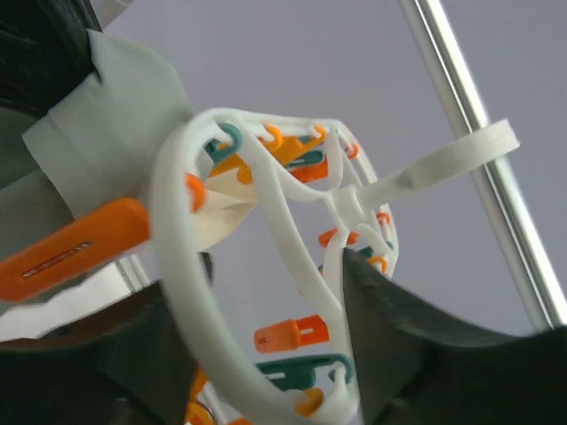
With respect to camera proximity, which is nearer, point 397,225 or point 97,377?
point 97,377

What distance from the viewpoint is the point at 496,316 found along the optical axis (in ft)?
1.577

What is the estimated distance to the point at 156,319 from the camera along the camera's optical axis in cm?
9.2

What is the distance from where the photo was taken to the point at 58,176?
114 millimetres

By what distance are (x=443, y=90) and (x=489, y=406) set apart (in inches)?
6.93

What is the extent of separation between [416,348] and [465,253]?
0.448 metres

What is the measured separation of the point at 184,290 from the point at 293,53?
40.9cm

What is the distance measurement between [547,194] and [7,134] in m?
0.472

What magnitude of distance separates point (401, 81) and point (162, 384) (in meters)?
0.407

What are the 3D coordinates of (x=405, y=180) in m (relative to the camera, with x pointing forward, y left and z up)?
(0.209, -0.067, 0.018)

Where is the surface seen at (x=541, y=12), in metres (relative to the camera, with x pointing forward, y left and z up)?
(0.364, -0.252, 0.196)

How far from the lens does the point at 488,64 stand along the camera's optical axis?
388 millimetres

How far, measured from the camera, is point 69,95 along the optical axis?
0.112 metres

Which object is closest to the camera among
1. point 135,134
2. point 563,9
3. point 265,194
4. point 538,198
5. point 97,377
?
point 97,377

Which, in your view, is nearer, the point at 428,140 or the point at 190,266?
the point at 190,266

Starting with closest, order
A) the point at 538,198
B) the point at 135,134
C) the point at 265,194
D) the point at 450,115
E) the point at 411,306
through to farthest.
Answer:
the point at 411,306
the point at 135,134
the point at 265,194
the point at 450,115
the point at 538,198

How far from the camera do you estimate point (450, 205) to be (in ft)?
1.486

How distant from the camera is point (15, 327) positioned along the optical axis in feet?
1.571

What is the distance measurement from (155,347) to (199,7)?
0.473m

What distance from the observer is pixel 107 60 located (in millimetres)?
111

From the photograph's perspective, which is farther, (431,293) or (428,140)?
(431,293)

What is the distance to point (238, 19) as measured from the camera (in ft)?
1.479

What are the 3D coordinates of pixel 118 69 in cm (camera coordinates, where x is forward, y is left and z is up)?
(11.3, 4.9, 4.2)
